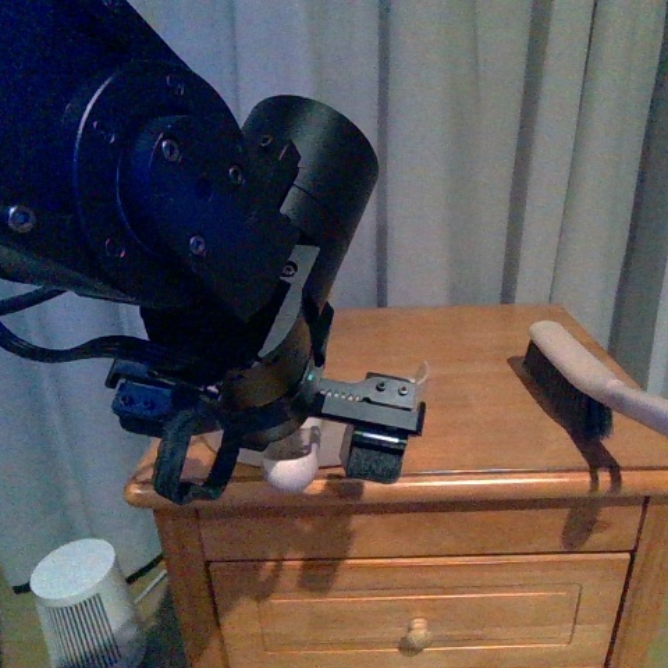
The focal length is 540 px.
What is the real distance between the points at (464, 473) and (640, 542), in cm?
18.9
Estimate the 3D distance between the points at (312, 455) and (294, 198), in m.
0.16
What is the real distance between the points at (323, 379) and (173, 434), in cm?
11.8
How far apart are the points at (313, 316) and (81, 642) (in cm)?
81.8
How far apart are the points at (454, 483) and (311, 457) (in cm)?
19.3
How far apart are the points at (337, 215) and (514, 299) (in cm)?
67.9
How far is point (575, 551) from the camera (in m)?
0.48
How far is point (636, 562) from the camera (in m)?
0.50
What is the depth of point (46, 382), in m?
0.89
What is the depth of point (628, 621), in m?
0.53
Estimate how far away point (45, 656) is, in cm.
83.5
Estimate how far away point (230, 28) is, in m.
0.68
